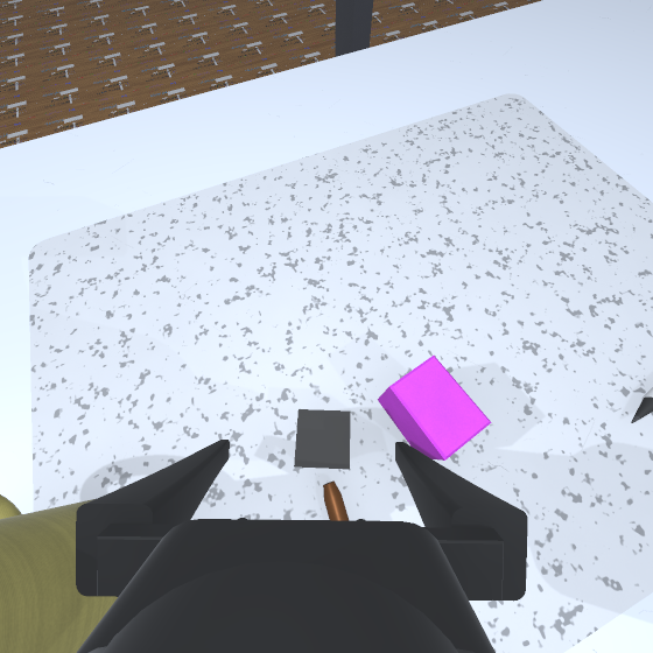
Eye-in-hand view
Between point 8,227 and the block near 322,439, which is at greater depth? In terms of distance to the camera, between point 8,227 and the block near 322,439 the larger belongs to point 8,227.
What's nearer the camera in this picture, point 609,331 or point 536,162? Between point 609,331 and point 536,162, the one closer to the camera is point 609,331.
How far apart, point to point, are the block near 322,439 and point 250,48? Measured in 3D, the distance from the block near 322,439 to point 250,48 is 266.0 cm.
